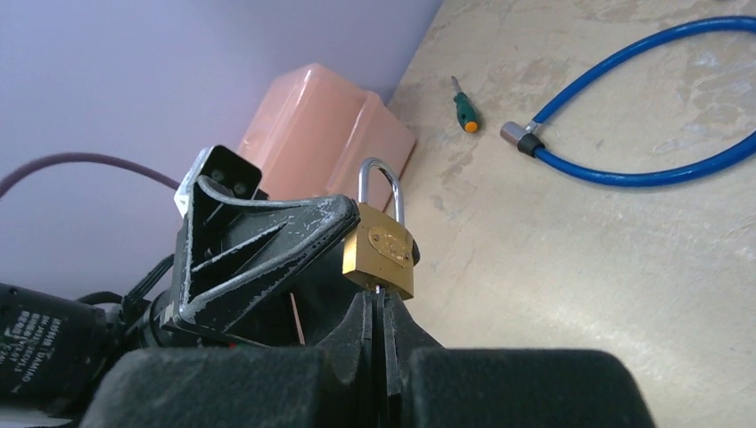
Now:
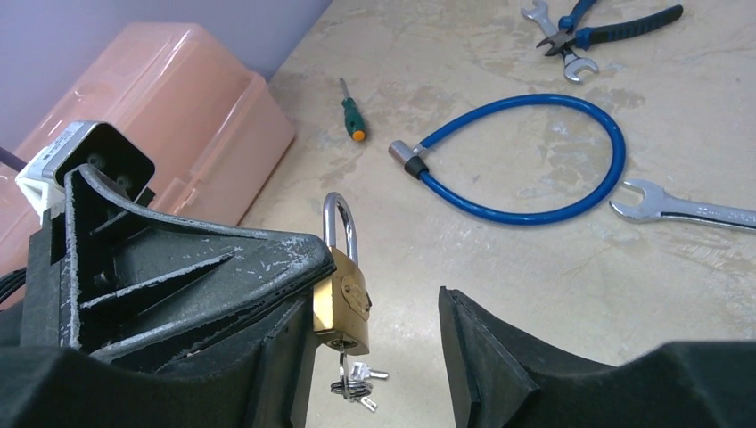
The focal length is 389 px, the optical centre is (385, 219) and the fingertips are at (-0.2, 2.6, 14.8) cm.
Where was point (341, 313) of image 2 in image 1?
[366, 257]
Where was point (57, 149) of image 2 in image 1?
[193, 171]
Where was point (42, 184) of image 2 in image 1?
[185, 197]
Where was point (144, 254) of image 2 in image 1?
[237, 234]
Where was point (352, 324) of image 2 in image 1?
[381, 267]
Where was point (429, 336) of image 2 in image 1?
[558, 320]
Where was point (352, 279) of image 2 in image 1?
[384, 229]
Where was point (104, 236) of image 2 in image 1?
[213, 225]
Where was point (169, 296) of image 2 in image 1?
[248, 260]
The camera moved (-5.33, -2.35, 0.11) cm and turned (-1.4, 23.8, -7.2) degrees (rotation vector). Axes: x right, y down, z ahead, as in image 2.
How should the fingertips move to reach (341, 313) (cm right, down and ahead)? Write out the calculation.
In image 1: (366, 257)
Lens distortion: small
Without the rotation = (366, 257) rotated by (1.4, -23.8, 7.2) degrees = (186, 237)
Parallax in x = 186 - 341 = -155 px
Pixels from centre = 186 - 385 = -199 px
Depth = (focal length * move right - pixels from centre * move ahead) / parallax = (389 * (-5.33) - (-199) * 0.11) / (-155) = (-2073.37 - (-21.89)) / (-155) = -2051.48 / (-155) = 13.2 cm
Right of the camera = (x - centre x) * depth / focal length = (341 - 385) * 13.2 / 389 = -1.5 cm
Down from the camera = (y - centre y) * depth / focal length = (313 - 219) * 13.2 / 389 = 3.2 cm
Offset = (right, down, depth) - fingertips = (-1.5, 3.2, 13.2) - (-0.2, 2.6, 14.8) = (-1.3, 0.6, -1.6) cm
Between the fingers? yes
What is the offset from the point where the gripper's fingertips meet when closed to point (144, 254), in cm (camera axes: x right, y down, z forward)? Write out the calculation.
In image 1: (237, 234)
Lens distortion: small
Without the rotation = (237, 234) rotated by (1.4, -23.8, 7.2) degrees = (1, 191)
Parallax in x = 1 - 144 = -143 px
Pixels from centre = 1 - 385 = -384 px
Depth = (focal length * move right - pixels from centre * move ahead) / parallax = (389 * (-5.33) - (-384) * 0.11) / (-143) = (-2073.37 - (-42.24)) / (-143) = -2031.13 / (-143) = 14.2 cm
Right of the camera = (x - centre x) * depth / focal length = (144 - 385) * 14.2 / 389 = -8.8 cm
Down from the camera = (y - centre y) * depth / focal length = (254 - 219) * 14.2 / 389 = 1.3 cm
Offset = (right, down, depth) - fingertips = (-8.8, 1.3, 14.2) - (-0.2, 2.6, 14.8) = (-8.6, -1.3, -0.6) cm
Between the fingers? no
